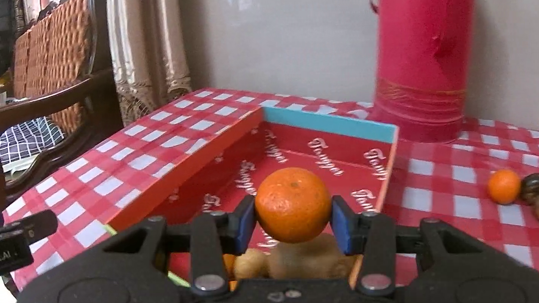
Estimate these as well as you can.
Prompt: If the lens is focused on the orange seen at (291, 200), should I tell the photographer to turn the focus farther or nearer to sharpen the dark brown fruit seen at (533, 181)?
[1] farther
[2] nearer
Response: [1]

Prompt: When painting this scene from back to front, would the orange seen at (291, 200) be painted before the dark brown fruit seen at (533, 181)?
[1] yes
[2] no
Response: [2]

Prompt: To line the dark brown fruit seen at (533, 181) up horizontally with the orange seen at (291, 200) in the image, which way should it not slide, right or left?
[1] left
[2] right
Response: [2]

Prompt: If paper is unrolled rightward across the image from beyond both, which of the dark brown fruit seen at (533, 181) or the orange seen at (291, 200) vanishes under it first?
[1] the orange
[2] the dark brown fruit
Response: [1]

